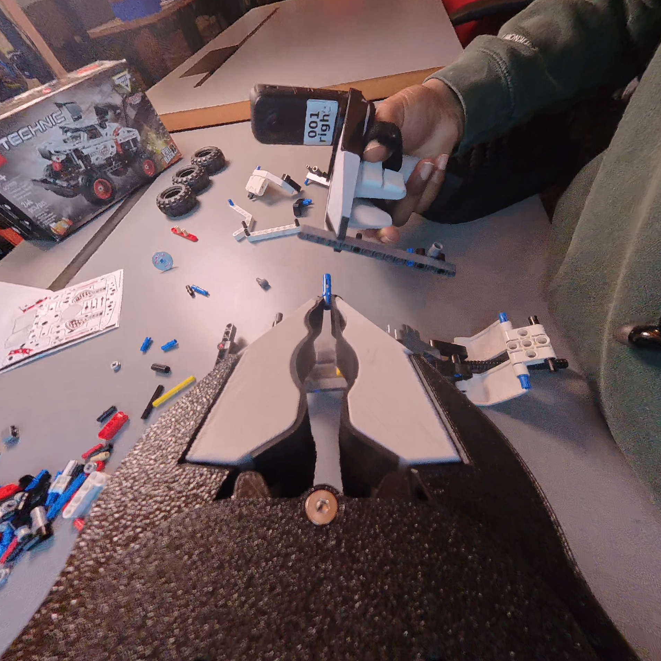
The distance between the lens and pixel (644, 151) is 160 mm.
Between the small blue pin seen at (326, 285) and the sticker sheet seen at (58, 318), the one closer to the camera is the small blue pin.
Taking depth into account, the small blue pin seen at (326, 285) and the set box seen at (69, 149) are 511 mm apart.
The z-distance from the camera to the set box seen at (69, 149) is 407 mm.
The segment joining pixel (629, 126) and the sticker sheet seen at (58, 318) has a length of 540 mm.
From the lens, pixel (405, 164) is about 251 mm away.
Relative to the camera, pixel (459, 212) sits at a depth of 301 mm.
